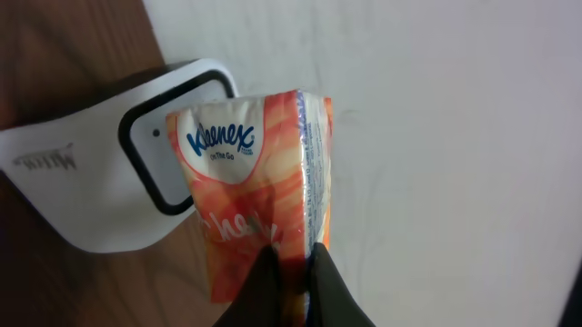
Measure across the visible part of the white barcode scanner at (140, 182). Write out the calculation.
Actual span ≈ 8.6 cm
Endpoints: (107, 99), (162, 237)
Apparent span = √((162 − 107)² + (237 − 99)²) = 149 px
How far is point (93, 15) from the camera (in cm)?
20.8
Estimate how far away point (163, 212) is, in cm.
17.9
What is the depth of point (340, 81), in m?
0.240
